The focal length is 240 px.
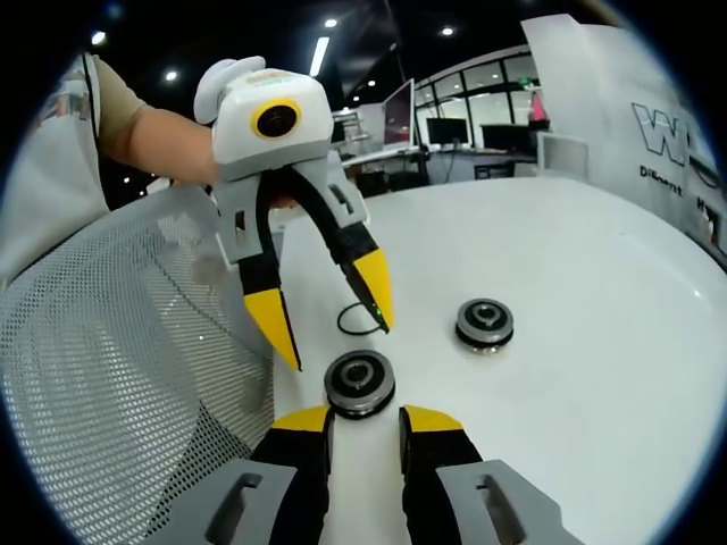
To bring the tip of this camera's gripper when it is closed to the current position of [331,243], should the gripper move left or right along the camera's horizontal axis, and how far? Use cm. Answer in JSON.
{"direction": "left", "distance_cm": 2.6}

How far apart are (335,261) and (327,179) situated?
5.7cm

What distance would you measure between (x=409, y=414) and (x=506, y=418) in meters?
0.06

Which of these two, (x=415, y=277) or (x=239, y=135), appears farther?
(x=415, y=277)

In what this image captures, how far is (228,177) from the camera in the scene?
0.13 meters

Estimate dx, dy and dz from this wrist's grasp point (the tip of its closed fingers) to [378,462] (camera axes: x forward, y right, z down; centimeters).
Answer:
(-2.2, 0.3, 3.0)

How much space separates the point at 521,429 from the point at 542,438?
1.5 centimetres

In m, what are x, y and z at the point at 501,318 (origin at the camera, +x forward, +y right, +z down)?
(0.147, 0.094, 0.020)

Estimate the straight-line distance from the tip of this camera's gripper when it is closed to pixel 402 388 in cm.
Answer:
2.5

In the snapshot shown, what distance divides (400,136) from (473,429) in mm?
825

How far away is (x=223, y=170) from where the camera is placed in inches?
4.62

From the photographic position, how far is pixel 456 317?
185 millimetres

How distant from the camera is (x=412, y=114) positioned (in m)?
0.57

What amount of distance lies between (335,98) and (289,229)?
14.177 ft

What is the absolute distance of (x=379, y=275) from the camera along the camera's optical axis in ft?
0.47

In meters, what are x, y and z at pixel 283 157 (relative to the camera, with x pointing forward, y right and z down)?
(0.132, -0.053, -0.085)

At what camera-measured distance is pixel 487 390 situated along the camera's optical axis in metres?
0.13

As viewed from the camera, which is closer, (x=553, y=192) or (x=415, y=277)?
(x=415, y=277)

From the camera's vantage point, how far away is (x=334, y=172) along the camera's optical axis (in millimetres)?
153

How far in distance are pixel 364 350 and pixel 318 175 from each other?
0.12 m

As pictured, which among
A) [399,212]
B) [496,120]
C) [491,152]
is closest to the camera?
[399,212]

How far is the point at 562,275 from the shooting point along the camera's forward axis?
7.85 inches

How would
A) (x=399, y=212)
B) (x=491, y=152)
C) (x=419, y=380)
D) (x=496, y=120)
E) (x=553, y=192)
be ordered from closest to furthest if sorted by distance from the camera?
1. (x=419, y=380)
2. (x=399, y=212)
3. (x=553, y=192)
4. (x=491, y=152)
5. (x=496, y=120)

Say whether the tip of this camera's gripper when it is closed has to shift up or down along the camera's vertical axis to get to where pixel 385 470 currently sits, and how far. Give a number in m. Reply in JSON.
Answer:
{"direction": "down", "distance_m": 0.032}

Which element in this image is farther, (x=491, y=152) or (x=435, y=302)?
(x=491, y=152)

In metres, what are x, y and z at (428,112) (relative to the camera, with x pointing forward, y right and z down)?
(3.548, 1.187, -3.324)

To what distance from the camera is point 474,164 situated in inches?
65.19
